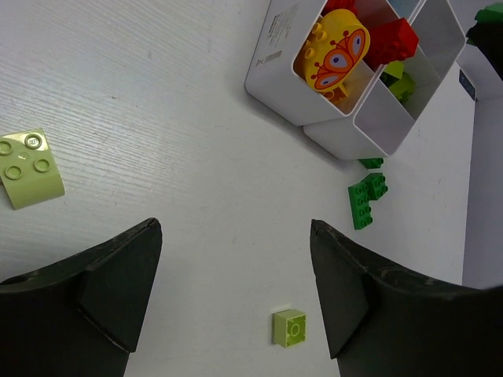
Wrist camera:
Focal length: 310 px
Can I get the width of the small lime brick?
[A] 84 mm
[B] 40 mm
[C] 180 mm
Answer:
[B]
